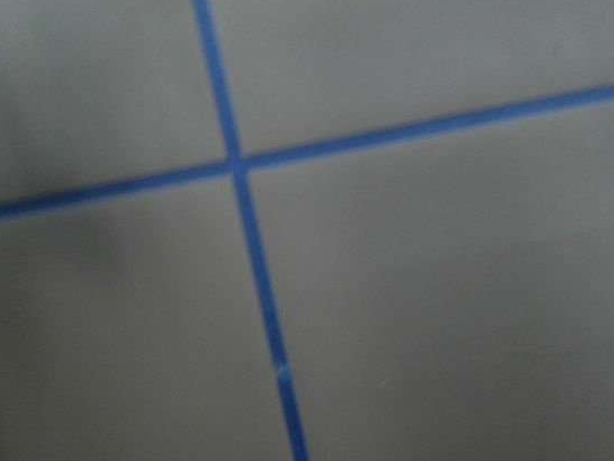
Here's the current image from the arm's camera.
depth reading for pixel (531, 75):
31.5 cm
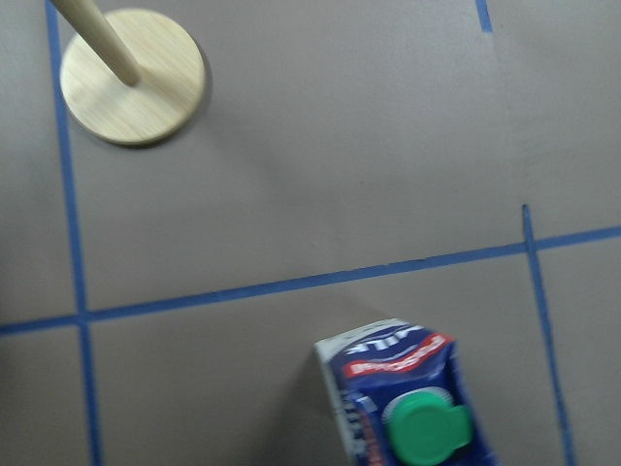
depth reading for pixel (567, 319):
40.3 cm
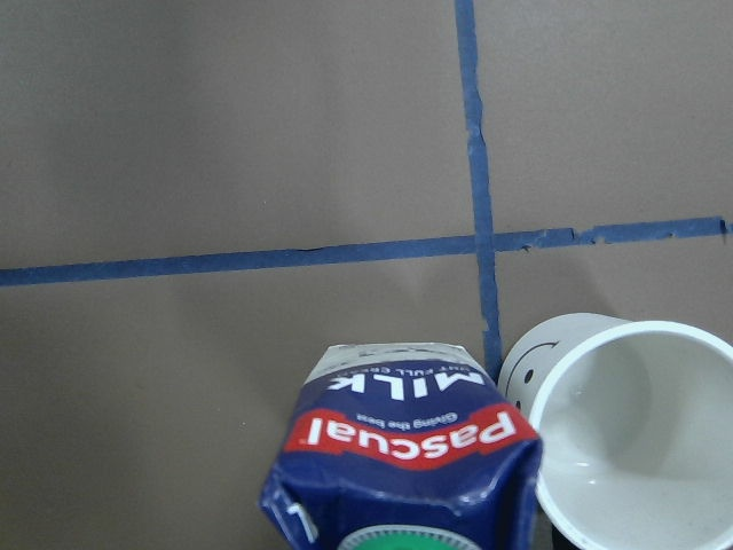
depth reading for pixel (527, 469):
13.7 cm
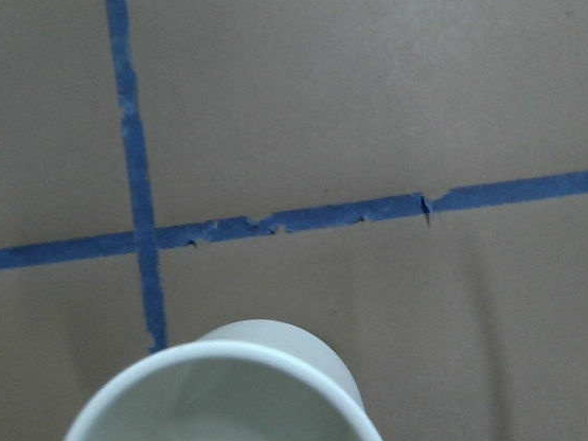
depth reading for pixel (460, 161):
21.3 cm
